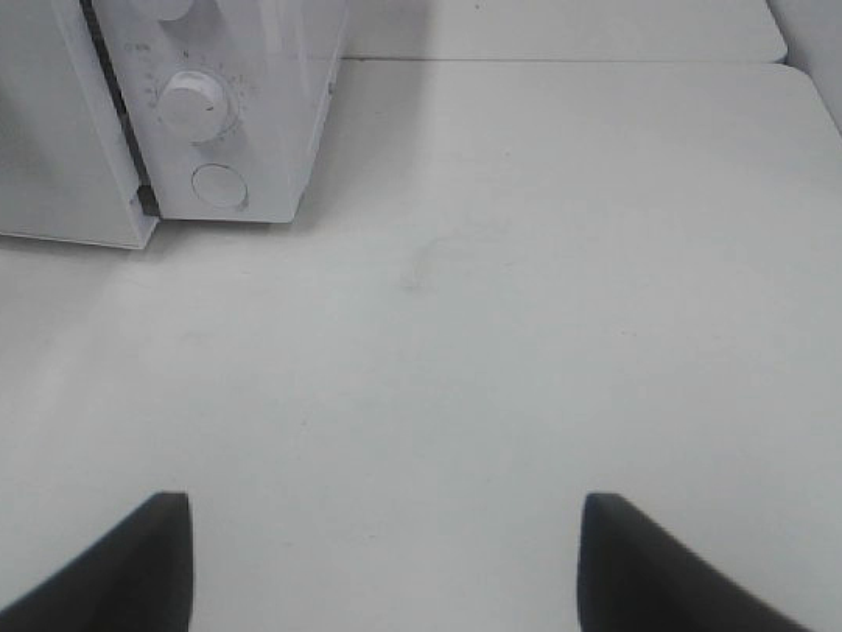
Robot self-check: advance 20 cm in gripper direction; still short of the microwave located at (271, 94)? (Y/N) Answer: Y.
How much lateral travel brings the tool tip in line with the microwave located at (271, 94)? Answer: Left by 60 mm.
